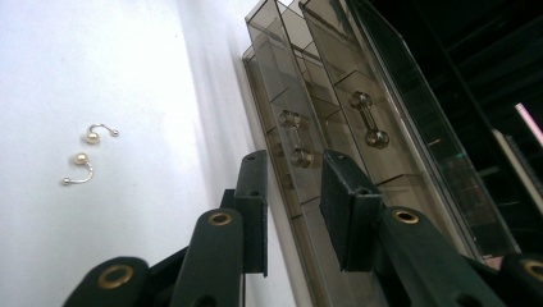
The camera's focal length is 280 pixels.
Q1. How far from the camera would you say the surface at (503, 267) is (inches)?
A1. 2 inches

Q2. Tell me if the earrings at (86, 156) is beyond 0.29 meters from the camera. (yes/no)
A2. no

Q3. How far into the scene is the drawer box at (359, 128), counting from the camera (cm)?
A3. 17 centimeters

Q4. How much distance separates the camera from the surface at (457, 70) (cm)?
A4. 148 centimeters

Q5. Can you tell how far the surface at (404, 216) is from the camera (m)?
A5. 0.07 meters

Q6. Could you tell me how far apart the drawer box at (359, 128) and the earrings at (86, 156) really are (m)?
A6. 0.15 meters

